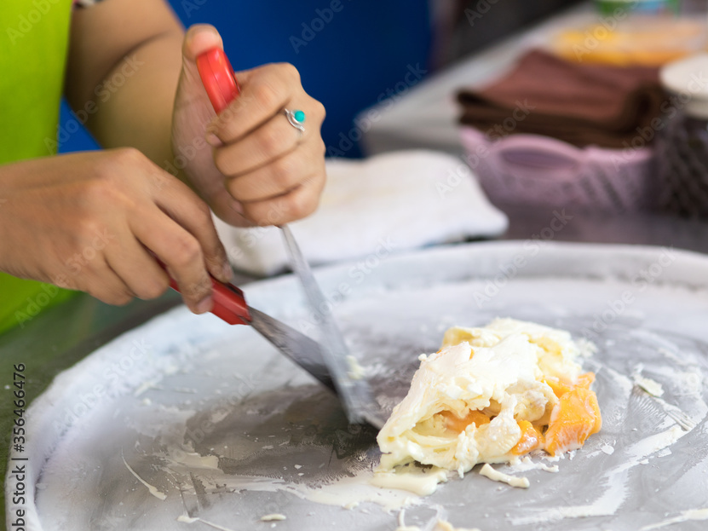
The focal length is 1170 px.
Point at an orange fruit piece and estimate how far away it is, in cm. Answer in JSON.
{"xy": [572, 421], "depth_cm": 63.5}
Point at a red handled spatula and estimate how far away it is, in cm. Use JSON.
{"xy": [275, 331], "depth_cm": 65.3}
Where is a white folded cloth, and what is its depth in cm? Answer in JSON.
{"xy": [375, 214], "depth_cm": 86.5}
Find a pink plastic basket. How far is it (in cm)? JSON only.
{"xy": [560, 172], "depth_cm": 91.4}
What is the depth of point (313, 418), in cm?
67.3
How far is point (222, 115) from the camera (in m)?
0.624
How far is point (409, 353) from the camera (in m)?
0.731
